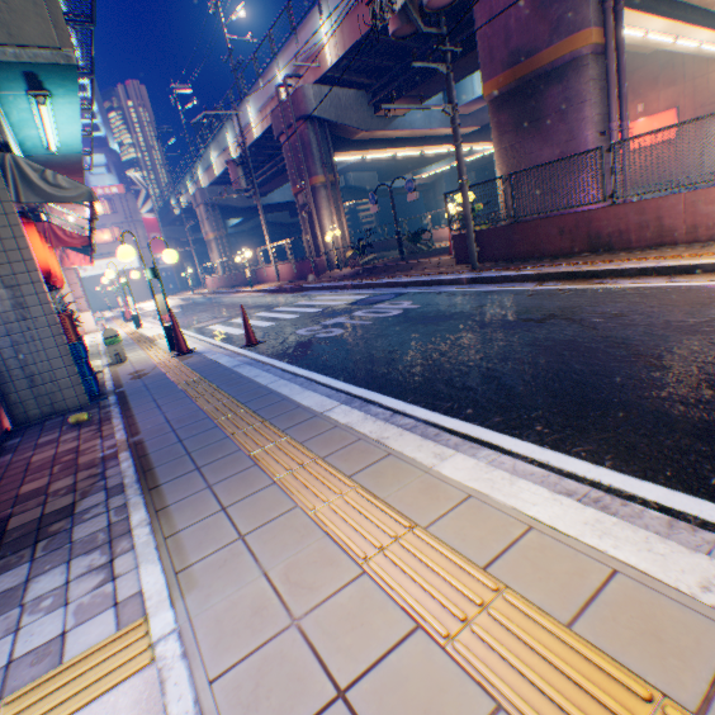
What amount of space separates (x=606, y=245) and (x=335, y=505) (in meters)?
9.43

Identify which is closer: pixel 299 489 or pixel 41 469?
pixel 299 489

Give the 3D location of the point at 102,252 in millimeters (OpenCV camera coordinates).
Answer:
(-27865, -11489, 44156)

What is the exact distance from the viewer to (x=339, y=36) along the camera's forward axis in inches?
672

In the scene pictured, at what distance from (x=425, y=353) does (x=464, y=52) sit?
17036mm

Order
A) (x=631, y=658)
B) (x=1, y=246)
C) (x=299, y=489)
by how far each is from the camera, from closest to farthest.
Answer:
(x=631, y=658) → (x=299, y=489) → (x=1, y=246)

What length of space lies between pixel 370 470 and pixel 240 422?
1667 millimetres

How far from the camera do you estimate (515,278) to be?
351 inches

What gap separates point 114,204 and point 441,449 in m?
53.3

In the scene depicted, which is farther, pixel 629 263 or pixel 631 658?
pixel 629 263

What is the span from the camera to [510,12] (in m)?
10.4

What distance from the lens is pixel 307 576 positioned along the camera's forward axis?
181cm

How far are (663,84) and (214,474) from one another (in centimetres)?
2995

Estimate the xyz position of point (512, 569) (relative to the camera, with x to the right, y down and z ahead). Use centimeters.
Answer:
(61, 83, 162)

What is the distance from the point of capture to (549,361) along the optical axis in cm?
415

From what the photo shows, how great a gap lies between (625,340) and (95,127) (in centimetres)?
8403

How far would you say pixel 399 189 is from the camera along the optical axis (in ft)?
169

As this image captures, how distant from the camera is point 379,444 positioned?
280cm

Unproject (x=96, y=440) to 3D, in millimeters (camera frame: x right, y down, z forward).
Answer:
(-2605, 824, 4128)

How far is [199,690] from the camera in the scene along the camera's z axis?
1.43 meters

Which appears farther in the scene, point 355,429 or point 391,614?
point 355,429

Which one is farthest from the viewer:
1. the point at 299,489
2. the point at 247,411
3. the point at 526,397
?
the point at 247,411

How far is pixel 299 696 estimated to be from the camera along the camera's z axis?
1339 millimetres
